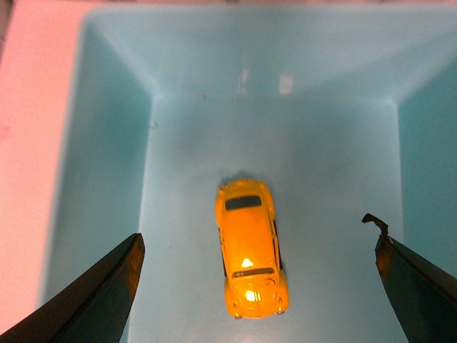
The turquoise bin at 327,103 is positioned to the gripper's right.
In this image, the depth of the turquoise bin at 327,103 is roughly 24.5 cm.
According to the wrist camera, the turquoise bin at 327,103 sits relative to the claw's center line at 0.1 cm up.
